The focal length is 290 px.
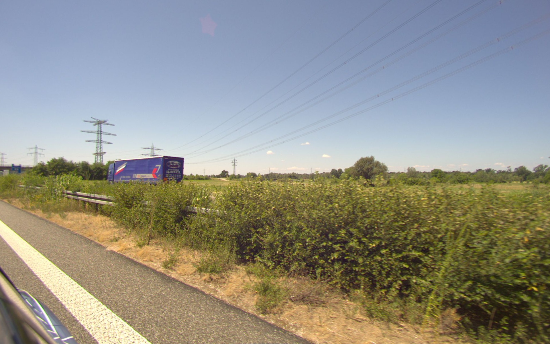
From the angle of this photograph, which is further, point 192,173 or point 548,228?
point 192,173

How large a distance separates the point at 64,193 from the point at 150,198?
7.90m

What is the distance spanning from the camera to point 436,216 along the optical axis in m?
3.01

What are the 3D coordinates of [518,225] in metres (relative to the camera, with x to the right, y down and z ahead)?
(2.24, 0.47, 2.57)

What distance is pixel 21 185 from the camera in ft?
62.7

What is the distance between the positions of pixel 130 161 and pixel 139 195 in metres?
33.3

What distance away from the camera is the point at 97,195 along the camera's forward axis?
10.6m

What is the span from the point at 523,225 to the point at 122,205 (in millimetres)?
8291

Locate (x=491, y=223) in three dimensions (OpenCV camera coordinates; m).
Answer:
(1.94, 0.45, 2.50)

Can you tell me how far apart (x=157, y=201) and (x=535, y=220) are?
713cm

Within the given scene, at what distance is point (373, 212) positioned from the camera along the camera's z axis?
355cm

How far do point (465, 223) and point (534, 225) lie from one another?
51 centimetres

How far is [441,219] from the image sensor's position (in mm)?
3182

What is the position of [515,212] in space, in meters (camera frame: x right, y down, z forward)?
(2.33, 0.38, 2.72)

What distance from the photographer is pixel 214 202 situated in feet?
21.7

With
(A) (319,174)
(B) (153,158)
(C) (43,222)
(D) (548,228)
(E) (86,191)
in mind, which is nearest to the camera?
(D) (548,228)

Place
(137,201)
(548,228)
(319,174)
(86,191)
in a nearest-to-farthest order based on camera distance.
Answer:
1. (548,228)
2. (319,174)
3. (137,201)
4. (86,191)

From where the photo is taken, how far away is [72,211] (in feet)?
37.0

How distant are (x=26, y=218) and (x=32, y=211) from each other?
7.11 ft

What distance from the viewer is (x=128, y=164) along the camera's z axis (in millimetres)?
37179

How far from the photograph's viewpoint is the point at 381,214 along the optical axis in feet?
11.1

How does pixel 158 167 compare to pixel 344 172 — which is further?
pixel 158 167

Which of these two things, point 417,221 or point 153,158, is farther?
point 153,158
